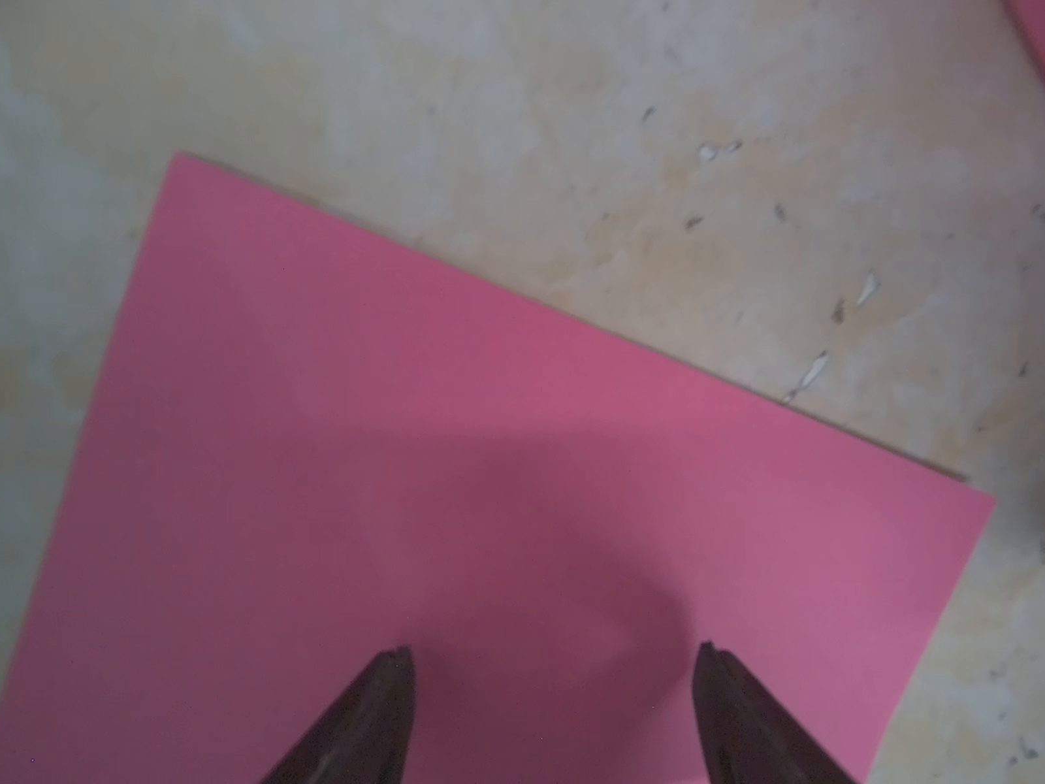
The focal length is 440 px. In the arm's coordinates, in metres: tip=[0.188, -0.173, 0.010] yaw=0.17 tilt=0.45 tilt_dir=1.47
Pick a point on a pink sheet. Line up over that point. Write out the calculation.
Pink sheet: pixel (377, 458)
Spot straight below the gripper: (537, 654)
Error right in the image ≈ -0.033 m
Error up in the image ≈ 0.041 m
Image right, in the arm's axes = (cos(yaw), sin(yaw)) = (cos(0.17), sin(0.17)) = (0.986, 0.169)
Image up, in the arm's axes = (-sin(yaw), cos(yaw)) = (-0.169, 0.986)
Move = error right × image right + error up × image up = -0.033 × (0.986, 0.169) + 0.041 × (-0.169, 0.986) = (-0.039, 0.035) m
Goal = tip + move = (0.188, -0.173) + (-0.039, 0.035) = (0.149, -0.138) m
Length of the move = √((-0.039)² + 0.035²) = 0.052 m
Lined up to begin with (within 0.02 m)? 0.052 ≥ 0.02, so no
